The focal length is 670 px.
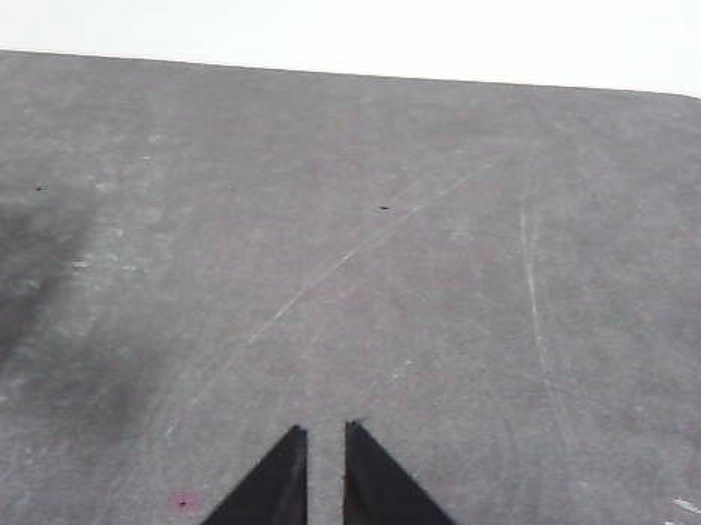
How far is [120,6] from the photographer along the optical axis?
65.8cm

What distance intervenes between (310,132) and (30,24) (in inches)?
12.73

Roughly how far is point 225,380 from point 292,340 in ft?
0.142

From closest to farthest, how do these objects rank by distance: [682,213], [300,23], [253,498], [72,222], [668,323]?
[253,498] < [668,323] < [72,222] < [682,213] < [300,23]

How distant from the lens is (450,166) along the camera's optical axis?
52.5cm

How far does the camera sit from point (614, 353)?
345mm

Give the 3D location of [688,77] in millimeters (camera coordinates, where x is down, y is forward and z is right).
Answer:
(-190, 717, 345)

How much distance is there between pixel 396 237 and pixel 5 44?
0.486 metres

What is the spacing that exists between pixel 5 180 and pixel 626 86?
598 millimetres

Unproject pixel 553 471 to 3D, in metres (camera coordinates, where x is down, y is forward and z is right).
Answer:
(0.085, 0.275, 0.082)

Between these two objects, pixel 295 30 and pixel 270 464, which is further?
pixel 295 30

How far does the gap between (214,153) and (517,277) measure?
24.3 cm

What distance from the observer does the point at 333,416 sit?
0.944ft

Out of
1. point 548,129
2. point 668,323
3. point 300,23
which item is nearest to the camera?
point 668,323

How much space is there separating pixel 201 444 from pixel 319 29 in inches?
20.17

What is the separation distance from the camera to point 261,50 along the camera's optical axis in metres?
0.685

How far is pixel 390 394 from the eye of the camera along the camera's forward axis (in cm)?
30.3

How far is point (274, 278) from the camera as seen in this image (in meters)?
0.371

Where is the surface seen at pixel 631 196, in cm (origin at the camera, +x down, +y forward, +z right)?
(-4.8, 51.1, 20.6)

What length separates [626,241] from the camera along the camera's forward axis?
1.473 feet

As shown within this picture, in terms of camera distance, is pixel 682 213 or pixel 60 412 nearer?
pixel 60 412

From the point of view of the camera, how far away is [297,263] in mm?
387
